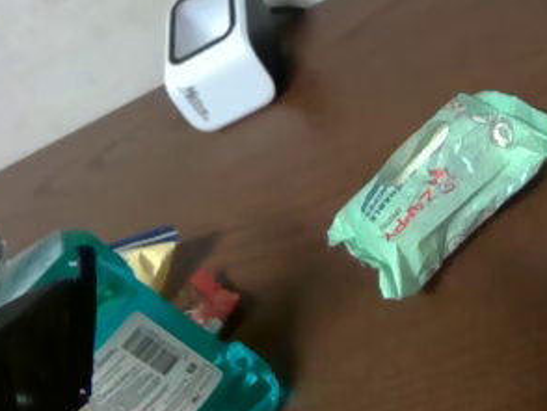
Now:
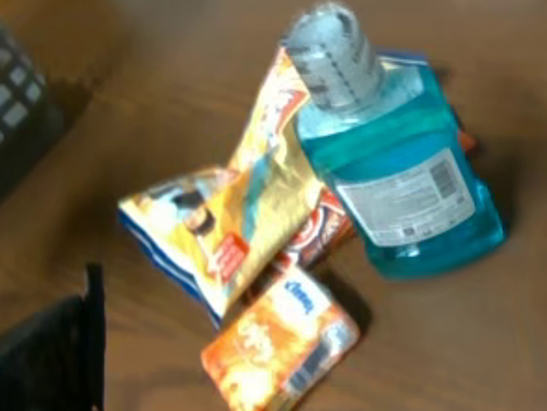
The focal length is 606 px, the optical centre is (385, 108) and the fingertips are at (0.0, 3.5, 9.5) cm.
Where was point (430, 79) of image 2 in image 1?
[79, 238]
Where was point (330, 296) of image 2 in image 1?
out of view
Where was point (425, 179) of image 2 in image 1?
[123, 360]
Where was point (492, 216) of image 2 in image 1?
[255, 372]
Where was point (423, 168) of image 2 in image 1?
[111, 347]
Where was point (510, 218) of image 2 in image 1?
[290, 367]
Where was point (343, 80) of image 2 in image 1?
out of view
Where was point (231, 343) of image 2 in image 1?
out of view
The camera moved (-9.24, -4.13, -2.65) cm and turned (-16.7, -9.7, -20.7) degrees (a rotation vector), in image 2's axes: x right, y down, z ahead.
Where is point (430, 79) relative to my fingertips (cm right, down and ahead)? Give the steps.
Same point in image 1: (79, 238)
Lens distortion: small
With the camera's turn undone = (79, 238) rotated by (16.7, 9.7, 20.7) degrees = (203, -31)
Shift in x = 203 - 430 = -227 px
Pixels from centre = 203 - 385 = -182 px
Depth = (focal length * move right - pixels from centre * move ahead) / shift = (606 * (-9.24) - (-182) * (-2.65)) / (-227) = (-5599.44 - 482.3) / (-227) = -6081.74 / (-227) = 26.8 cm
Right of the camera = (x - centre x) * depth / focal length = (430 - 385) * 26.8 / 606 = 2.0 cm
Down from the camera = (y - centre y) * depth / focal length = (79 - 108) * 26.8 / 606 = -1.3 cm
From the fingertips = (right, down, depth) - fingertips = (2.0, -1.3, 26.8) - (0.0, 3.5, 9.5) = (2.0, -4.8, 17.3) cm
Would the fingertips close on that exact spot? no
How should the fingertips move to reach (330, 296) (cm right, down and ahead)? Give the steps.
Same point in image 1: out of view, so can't triangulate
Depth by eye ~ 32.9 cm
Right of the camera = (x - centre x) * depth / focal length = (330 - 385) * 32.9 / 606 = -3.0 cm
Down from the camera = (y - centre y) * depth / focal length = (296 - 108) * 32.9 / 606 = 10.2 cm
From the fingertips = (right, down, depth) - fingertips = (-3.0, 10.2, 32.9) - (0.0, 3.5, 9.5) = (-3.0, 6.7, 23.4) cm
Would the fingertips close on that exact spot? no
